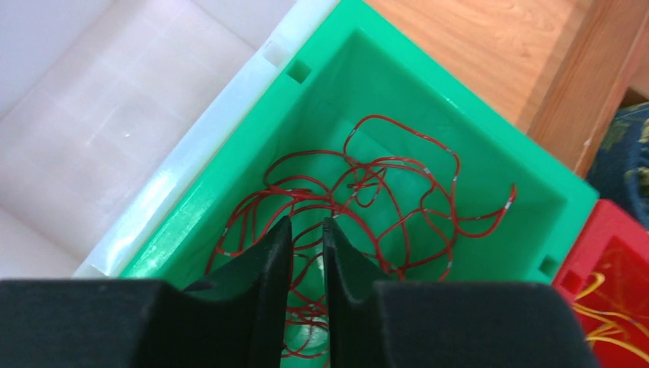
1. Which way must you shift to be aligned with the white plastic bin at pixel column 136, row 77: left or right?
left
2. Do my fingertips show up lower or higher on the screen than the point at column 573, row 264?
higher
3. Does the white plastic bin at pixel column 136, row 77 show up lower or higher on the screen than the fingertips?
higher
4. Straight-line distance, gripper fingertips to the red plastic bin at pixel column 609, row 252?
124 mm
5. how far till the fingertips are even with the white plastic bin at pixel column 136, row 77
74 mm
